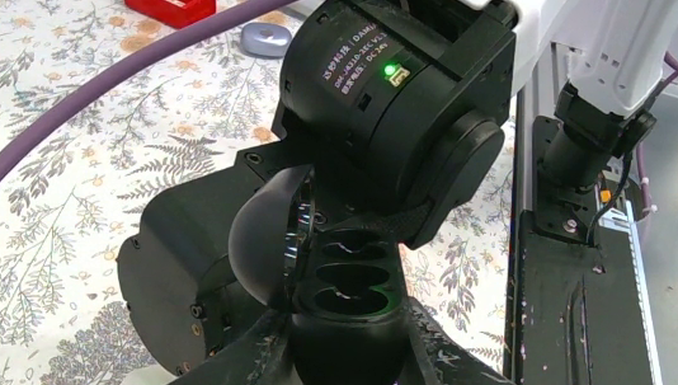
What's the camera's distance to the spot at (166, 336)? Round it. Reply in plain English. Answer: Somewhere near 8 inches.
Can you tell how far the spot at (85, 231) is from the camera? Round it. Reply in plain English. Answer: Around 19 inches.
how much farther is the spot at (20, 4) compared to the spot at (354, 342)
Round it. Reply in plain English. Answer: Roughly 24 inches farther from the camera.
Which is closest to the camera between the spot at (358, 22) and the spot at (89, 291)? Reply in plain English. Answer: The spot at (358, 22) is nearer the lens.
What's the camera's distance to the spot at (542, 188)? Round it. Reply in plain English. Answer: Looks like 24 inches.
